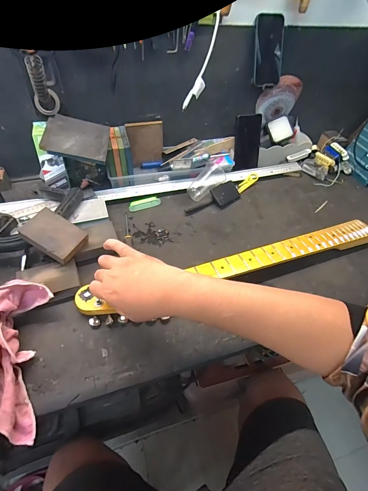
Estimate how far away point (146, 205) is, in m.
0.67
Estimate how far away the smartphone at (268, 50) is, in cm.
65.3
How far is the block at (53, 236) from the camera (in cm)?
50.7
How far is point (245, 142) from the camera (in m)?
0.74
